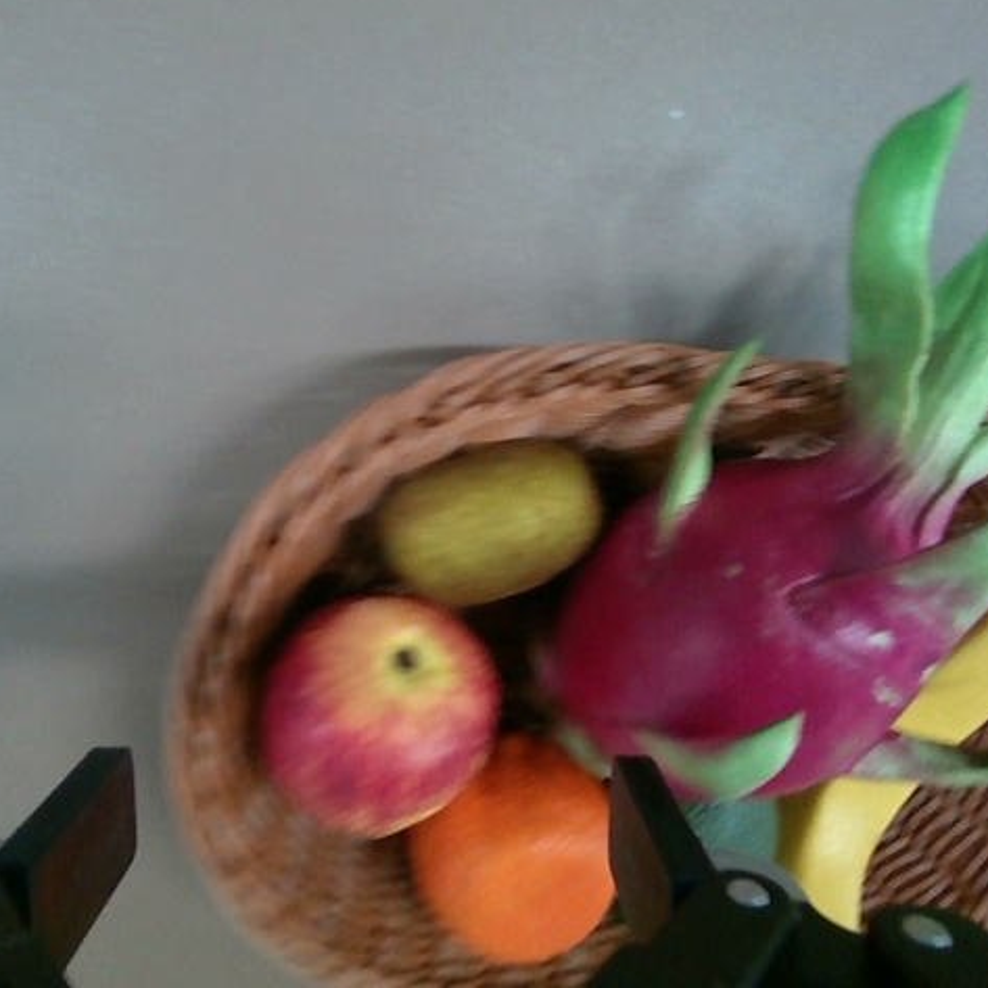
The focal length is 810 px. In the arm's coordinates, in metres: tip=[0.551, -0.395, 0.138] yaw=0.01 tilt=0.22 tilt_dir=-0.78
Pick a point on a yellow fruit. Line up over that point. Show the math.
Yellow fruit: at (494, 519)
Where the gripper would land: (348, 651)
Offset right in the picture ≈ 0.043 m
Offset up in the picture ≈ 0.038 m
Picture right, in the arm's axes = (cos(yaw), sin(yaw)) = (cos(0.01), sin(0.01)) = (1.000, 0.010)
Picture up, in the arm's axes = (-sin(yaw), cos(yaw)) = (-0.010, 1.000)
Move = offset right × picture right + offset up × picture up = 0.043 × (1.000, 0.010) + 0.038 × (-0.010, 1.000) = (0.043, 0.038) m
Goal = tip + move = (0.551, -0.395) + (0.043, 0.038) = (0.594, -0.357) m
Length of the move = √(0.043² + 0.038²) = 0.057 m
Lined up before moving (within 0.02 m)? 0.057 ≥ 0.02, so no
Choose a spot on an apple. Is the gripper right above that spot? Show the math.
Apple: at (383, 690)
Where the gripper would land: (348, 651)
Offset right in the picture ≈ 0.009 m
Offset up in the picture ≈ -0.009 m
Picture right, in the arm's axes = (cos(yaw), sin(yaw)) = (cos(0.01), sin(0.01)) = (1.000, 0.010)
Picture up, in the arm's axes = (-sin(yaw), cos(yaw)) = (-0.010, 1.000)
Move = offset right × picture right + offset up × picture up = 0.009 × (1.000, 0.010) + (-0.009) × (-0.010, 1.000) = (0.009, -0.009) m
Goal = tip + move = (0.551, -0.395) + (0.009, -0.009) = (0.560, -0.404) m
Length of the move = √(0.009² + (-0.009)²) = 0.013 m
Lined up (within 0.02 m)? 0.013 < 0.02, so yes
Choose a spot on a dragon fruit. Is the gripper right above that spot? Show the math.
Dragon fruit: at (767, 606)
Where the gripper would land: (348, 651)
Offset right in the picture ≈ 0.105 m
Offset up in the picture ≈ 0.021 m
Picture right, in the arm's axes = (cos(yaw), sin(yaw)) = (cos(0.01), sin(0.01)) = (1.000, 0.010)
Picture up, in the arm's axes = (-sin(yaw), cos(yaw)) = (-0.010, 1.000)
Move = offset right × picture right + offset up × picture up = 0.105 × (1.000, 0.010) + 0.021 × (-0.010, 1.000) = (0.105, 0.022) m
Goal = tip + move = (0.551, -0.395) + (0.105, 0.022) = (0.656, -0.373) m
Length of the move = √(0.105² + 0.022²) = 0.107 m
Lined up (within 0.02 m)? 0.107 ≥ 0.02, so no
